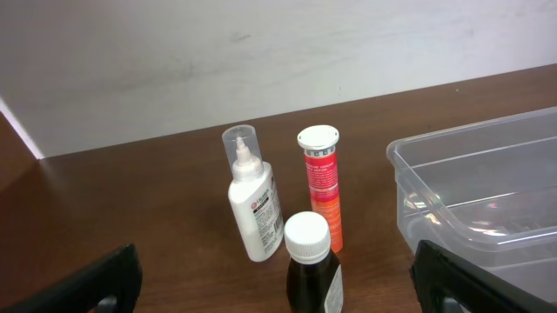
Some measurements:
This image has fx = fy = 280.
Up or down: where is the dark bottle @ [314, 278] in the image relative to the white bottle @ [252, 190]?
[A] down
[B] up
Answer: [A] down
Which way — left or right — should the gripper slide to line up with the white cap @ [306, 226]?
[A] left
[B] right
Answer: [B] right
Is a 10 cm forward movement of the gripper going to undershoot the white cap @ [306, 226] with the fingertips?
[A] No
[B] Yes
Answer: [A] No
To line up with the gripper, should the dark bottle @ [314, 278] travel right or left across the picture?
[A] right
[B] left
Answer: [B] left
which side of the image does the white bottle @ [252, 190] need to move toward to line up with the gripper?
[A] left
[B] right
Answer: [B] right
Which way, up or down in the image, would the white cap @ [306, 226] have to slide to end up at the dark bottle @ [314, 278]?
[A] up
[B] down
Answer: [B] down
